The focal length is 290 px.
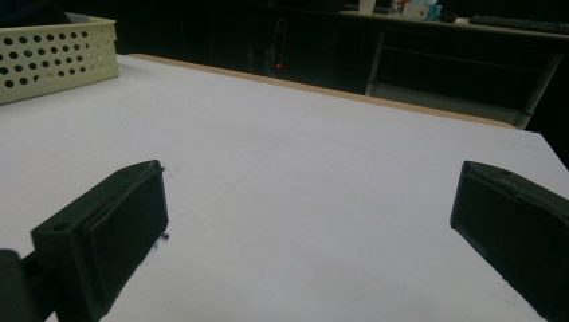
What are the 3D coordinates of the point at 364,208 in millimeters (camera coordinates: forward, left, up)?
(228, -63, -37)

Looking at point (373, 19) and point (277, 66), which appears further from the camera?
point (277, 66)

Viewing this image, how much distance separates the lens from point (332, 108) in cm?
41.2

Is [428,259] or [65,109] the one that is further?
[65,109]

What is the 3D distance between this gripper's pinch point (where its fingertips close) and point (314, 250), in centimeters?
9.2

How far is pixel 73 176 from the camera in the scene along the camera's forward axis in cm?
23.7

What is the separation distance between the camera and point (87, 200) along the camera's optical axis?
0.213ft

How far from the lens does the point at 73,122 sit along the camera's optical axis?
12.57 inches

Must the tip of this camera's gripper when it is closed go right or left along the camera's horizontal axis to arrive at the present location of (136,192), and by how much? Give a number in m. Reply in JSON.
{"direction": "left", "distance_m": 0.046}

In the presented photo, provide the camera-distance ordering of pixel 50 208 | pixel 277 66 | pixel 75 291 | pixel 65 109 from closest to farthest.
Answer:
pixel 75 291
pixel 50 208
pixel 65 109
pixel 277 66

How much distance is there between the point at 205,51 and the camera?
5.016 ft

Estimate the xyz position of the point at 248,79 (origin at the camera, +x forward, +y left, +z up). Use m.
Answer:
(0.553, 0.066, 0.154)

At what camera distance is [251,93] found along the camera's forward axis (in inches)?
17.58

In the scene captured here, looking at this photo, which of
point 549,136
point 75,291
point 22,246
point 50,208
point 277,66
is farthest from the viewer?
point 277,66

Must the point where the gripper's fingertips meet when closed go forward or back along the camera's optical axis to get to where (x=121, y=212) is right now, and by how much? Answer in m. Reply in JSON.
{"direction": "back", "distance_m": 0.046}

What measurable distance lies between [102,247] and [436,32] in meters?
1.242

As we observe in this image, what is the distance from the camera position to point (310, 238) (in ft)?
0.647

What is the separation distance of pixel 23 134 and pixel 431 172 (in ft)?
1.327

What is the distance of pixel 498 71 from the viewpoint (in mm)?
1405

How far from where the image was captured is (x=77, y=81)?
41.2 centimetres

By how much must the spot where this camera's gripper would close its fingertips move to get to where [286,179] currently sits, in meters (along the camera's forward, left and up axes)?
(0.143, 0.006, -0.009)

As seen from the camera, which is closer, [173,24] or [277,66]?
[173,24]

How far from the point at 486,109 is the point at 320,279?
1665 millimetres

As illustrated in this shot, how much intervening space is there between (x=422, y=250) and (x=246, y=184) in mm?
139

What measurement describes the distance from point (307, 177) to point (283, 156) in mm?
41

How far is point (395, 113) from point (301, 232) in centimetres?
28.2

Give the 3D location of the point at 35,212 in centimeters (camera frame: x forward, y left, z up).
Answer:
(19.9, 17.1, -3.6)
